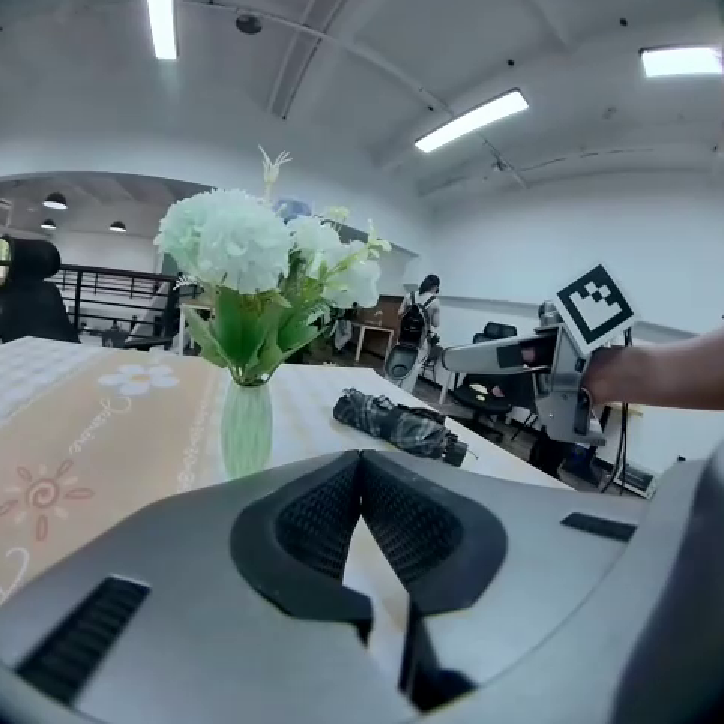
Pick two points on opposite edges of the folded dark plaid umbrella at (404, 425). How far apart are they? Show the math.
Real size ≈ 25.1 cm
Opposite edges: (337, 401), (467, 448)
Apparent size = √((467 − 337)² + (448 − 401)²) = 138 px
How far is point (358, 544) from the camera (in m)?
0.18
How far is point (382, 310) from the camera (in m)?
4.44
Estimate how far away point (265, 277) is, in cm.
10.0
